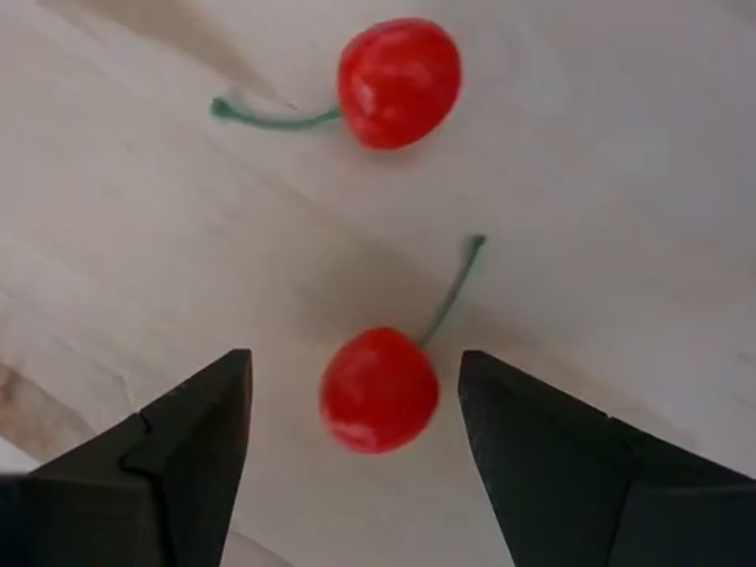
In the left-right direction, the red cherry seen at (381, 385) is displaced from the claw by 0.2 centimeters to the right.
